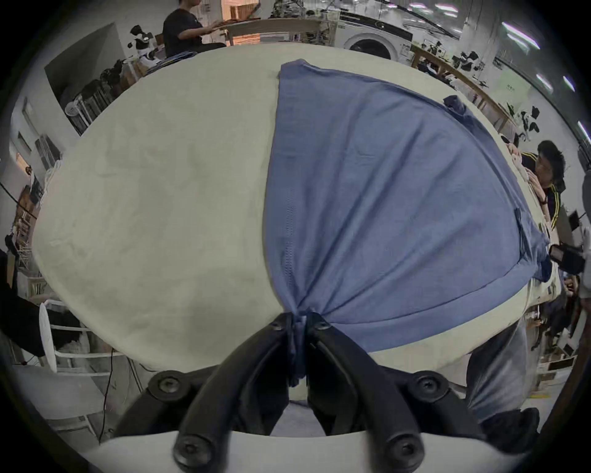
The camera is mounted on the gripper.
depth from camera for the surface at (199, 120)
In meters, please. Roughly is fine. 0.19 meters.
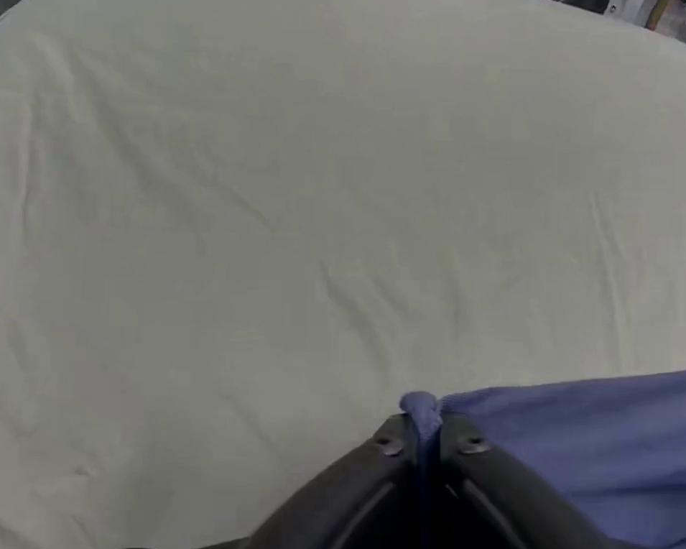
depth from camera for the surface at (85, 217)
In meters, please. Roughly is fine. 0.28 meters.
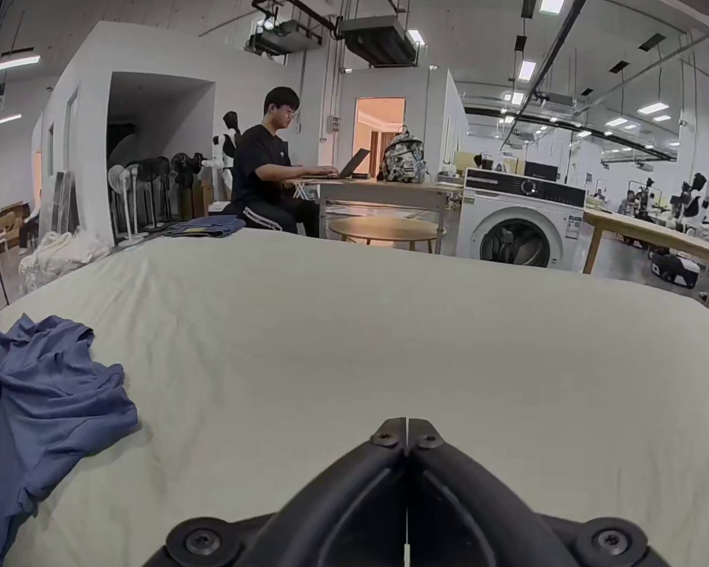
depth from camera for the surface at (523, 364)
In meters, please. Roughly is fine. 0.37 meters.
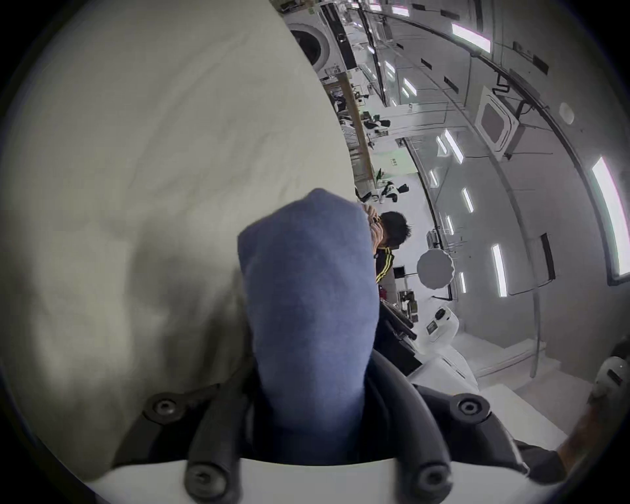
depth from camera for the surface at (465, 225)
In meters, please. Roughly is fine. 6.39 meters.
